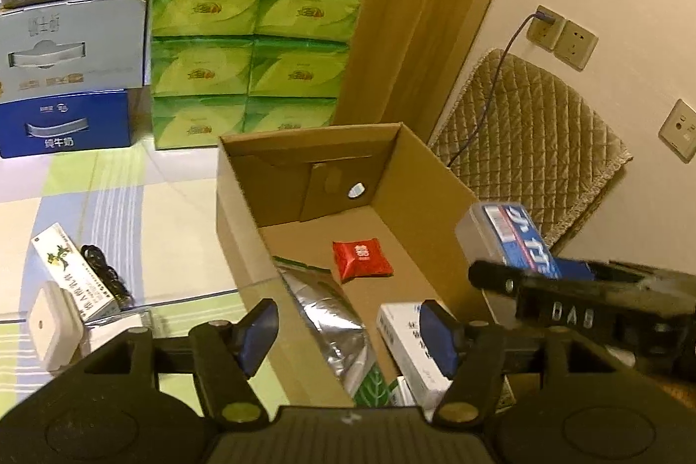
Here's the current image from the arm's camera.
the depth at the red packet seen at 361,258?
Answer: The red packet seen at 361,258 sits about 398mm away.
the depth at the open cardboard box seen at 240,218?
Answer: The open cardboard box seen at 240,218 sits about 278mm away.
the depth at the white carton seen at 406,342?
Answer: The white carton seen at 406,342 sits about 302mm away.
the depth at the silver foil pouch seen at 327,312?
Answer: The silver foil pouch seen at 327,312 sits about 308mm away.
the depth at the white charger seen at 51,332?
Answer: The white charger seen at 51,332 sits about 211mm away.
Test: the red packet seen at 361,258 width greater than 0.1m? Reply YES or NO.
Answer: NO.
